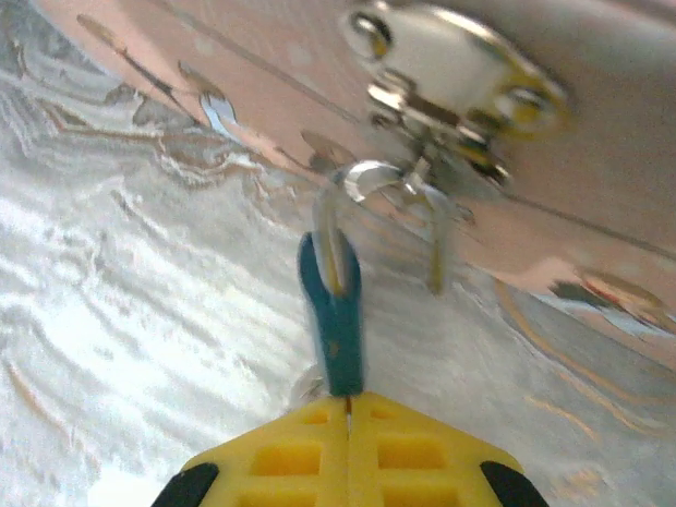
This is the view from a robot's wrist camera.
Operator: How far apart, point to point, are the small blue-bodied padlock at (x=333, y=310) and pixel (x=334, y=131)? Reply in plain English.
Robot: Going straight from the small blue-bodied padlock at (x=333, y=310) to pixel (x=334, y=131) covers 0.041 metres.
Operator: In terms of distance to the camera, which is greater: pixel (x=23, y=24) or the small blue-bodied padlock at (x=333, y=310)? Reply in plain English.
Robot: Between pixel (x=23, y=24) and the small blue-bodied padlock at (x=333, y=310), the object deeper in the scene is pixel (x=23, y=24).
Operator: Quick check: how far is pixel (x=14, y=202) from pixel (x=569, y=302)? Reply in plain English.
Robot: The distance of pixel (x=14, y=202) from pixel (x=569, y=302) is about 0.155 metres.
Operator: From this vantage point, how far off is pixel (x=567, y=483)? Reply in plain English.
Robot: The range from the camera to pixel (x=567, y=483) is 0.096 metres.
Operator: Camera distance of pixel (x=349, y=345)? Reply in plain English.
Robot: The camera's distance to pixel (x=349, y=345) comes out to 0.099 metres.
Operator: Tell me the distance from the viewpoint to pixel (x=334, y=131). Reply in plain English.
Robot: The depth at pixel (x=334, y=131) is 0.079 metres.
